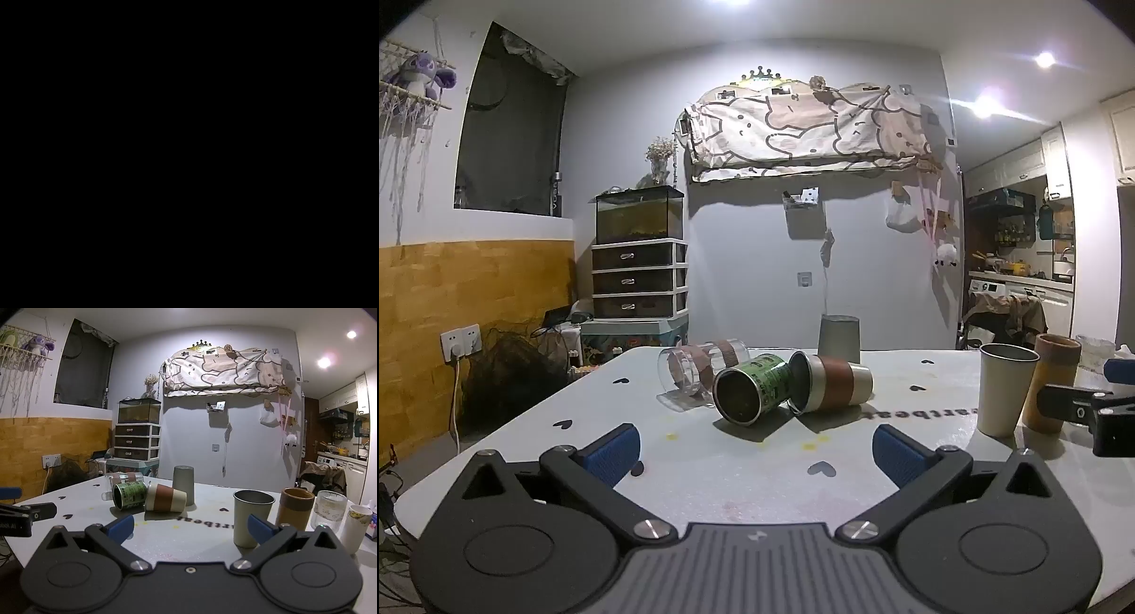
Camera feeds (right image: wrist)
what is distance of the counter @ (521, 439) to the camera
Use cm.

Around 37.0 centimeters

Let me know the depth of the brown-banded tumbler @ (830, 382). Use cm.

Around 43.6 centimeters

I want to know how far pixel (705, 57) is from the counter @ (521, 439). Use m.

Around 1.607 meters

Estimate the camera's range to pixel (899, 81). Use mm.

Around 1098 millimeters

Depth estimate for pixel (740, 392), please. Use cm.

Around 45.7 centimeters

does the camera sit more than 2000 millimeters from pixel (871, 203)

No

